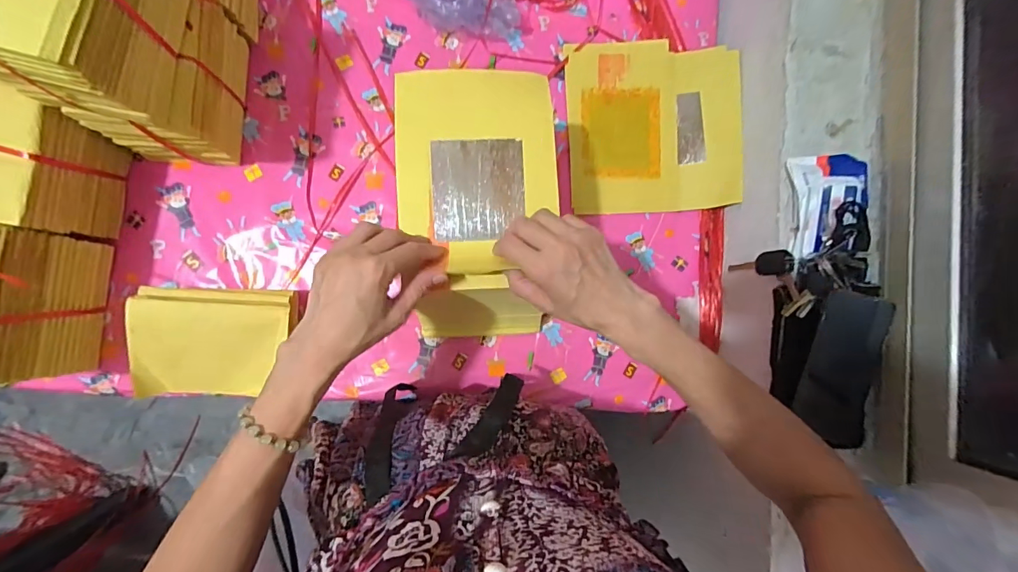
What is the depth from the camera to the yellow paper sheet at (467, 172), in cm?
43.4
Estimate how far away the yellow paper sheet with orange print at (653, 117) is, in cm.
66.2
